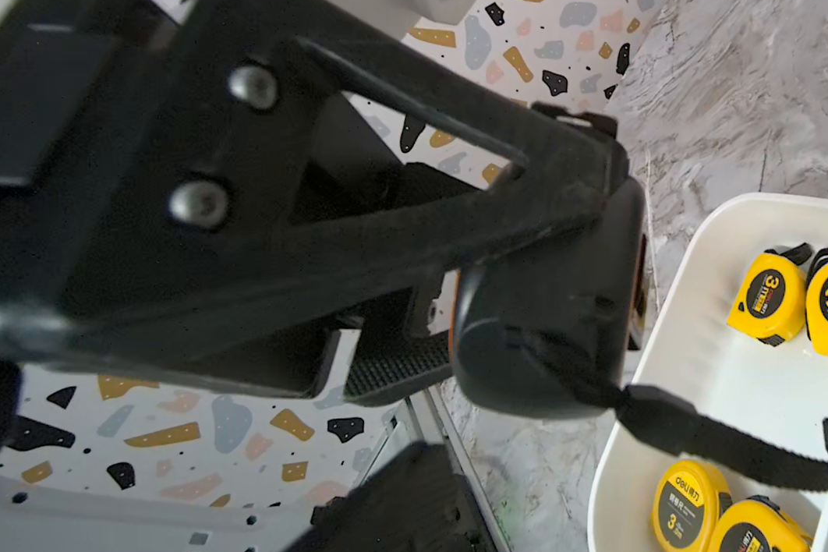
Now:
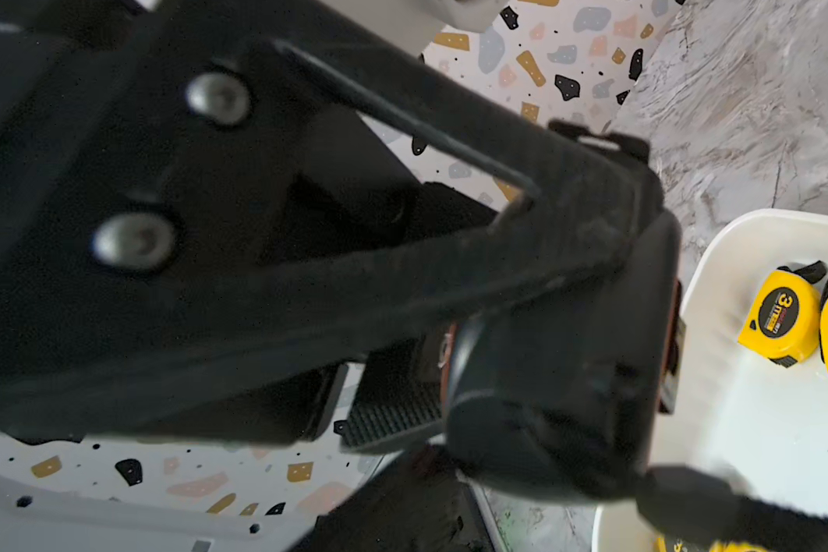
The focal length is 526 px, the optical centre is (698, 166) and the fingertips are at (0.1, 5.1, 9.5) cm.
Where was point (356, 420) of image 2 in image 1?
[358, 374]
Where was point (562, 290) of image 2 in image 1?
[550, 238]
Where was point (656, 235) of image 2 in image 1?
[625, 196]
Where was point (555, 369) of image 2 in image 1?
[547, 300]
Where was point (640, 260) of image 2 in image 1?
[612, 215]
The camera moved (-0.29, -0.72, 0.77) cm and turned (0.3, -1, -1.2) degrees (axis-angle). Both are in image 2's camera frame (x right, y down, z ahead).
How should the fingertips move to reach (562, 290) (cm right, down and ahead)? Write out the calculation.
Same point in image 1: (550, 238)
Lens distortion: small
Corrected for the turn = (550, 238) rotated by (-0.3, 1, 1.2) degrees = (558, 237)
Disparity in y = 237 − 290 = -53 px
Pixels from centre = 237 − 166 = 71 px
Depth = (focal length × move down − pixels from centre × move ahead) / disparity = (526 × (-0.72) − 71 × 0.77) / (-53) = (-378.72 − 54.67) / (-53) = -433.39 / (-53) = 8.2 cm
Right of the camera = (x − centre x) × depth / focal length = (562 − 698) × 8.2 / 526 = -2.1 cm
Down from the camera = (y − centre y) × depth / focal length = (290 − 166) × 8.2 / 526 = 1.9 cm
Offset = (right, down, depth) − fingertips = (-2.1, 1.9, 8.2) − (0.1, 5.1, 9.5) = (-2.2, -3.2, -1.3) cm
If I closed now, would that point be between the fingertips? no
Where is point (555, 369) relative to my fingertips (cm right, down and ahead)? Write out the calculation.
Same point in image 1: (547, 300)
Lens distortion: small
Corrected for the turn = (547, 300) rotated by (-0.3, 1, 1.2) degrees = (554, 299)
Disparity in y = 299 − 369 = -70 px
Pixels from centre = 299 − 166 = 133 px
Depth = (focal length × move down − pixels from centre × move ahead) / disparity = (526 × (-0.72) − 133 × 0.77) / (-70) = (-378.72 − 102.41) / (-70) = -481.13 / (-70) = 6.9 cm
Right of the camera ≈ -1.9 cm
Down from the camera ≈ 2.5 cm
Offset = (right, down, depth) − fingertips = (-1.9, 2.5, 6.9) − (0.1, 5.1, 9.5) = (-2.0, -2.6, -2.6) cm
If I closed now, would that point be between the fingertips? no
